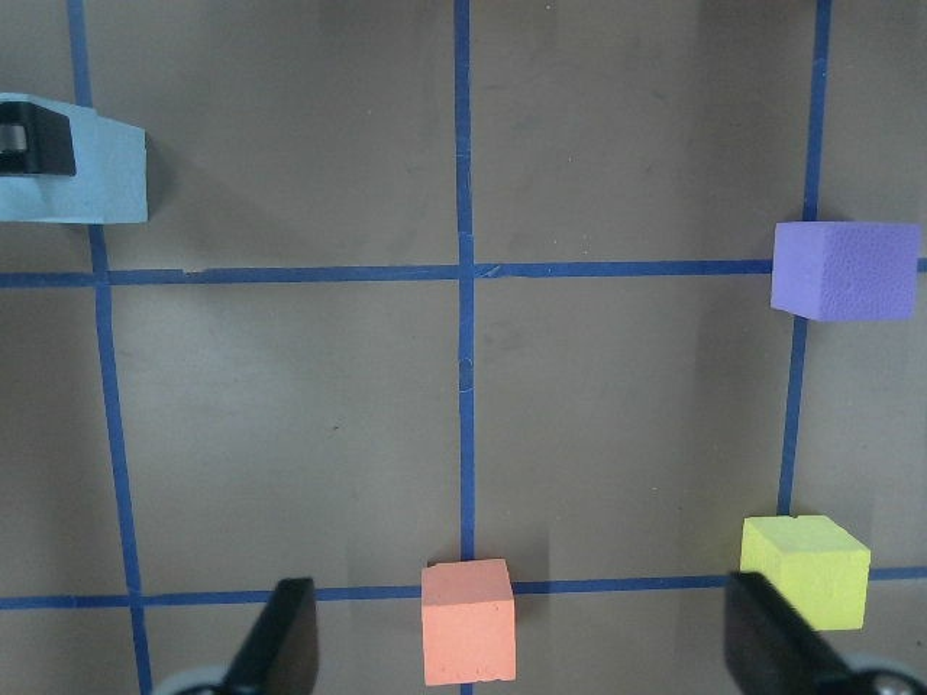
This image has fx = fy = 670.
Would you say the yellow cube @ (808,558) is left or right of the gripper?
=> right
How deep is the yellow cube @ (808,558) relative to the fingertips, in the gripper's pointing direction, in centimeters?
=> 27 centimeters
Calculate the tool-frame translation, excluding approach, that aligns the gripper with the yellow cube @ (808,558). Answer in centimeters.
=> right 21 centimeters, down 11 centimeters
